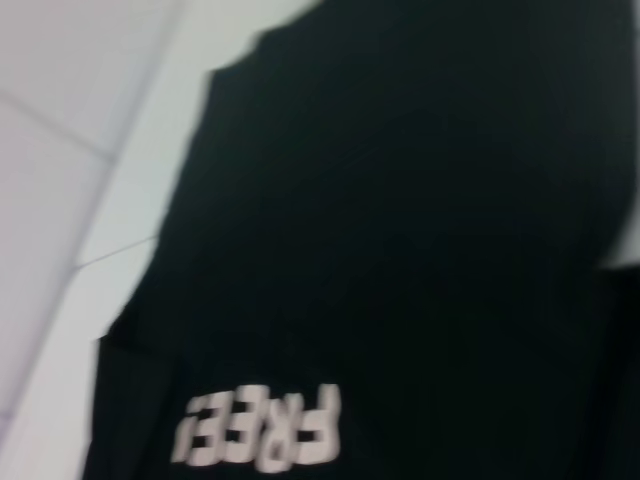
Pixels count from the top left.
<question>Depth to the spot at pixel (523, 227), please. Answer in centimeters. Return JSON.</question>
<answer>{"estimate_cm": 33.1}</answer>
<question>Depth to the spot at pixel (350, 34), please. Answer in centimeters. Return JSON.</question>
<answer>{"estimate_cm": 58.5}</answer>
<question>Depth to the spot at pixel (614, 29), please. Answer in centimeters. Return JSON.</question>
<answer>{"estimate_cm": 35.1}</answer>
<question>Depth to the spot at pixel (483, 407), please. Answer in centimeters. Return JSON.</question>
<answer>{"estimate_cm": 29.9}</answer>
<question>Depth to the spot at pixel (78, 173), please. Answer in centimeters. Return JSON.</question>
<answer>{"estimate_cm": 92.4}</answer>
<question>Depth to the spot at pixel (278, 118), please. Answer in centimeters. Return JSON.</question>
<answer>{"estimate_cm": 61.8}</answer>
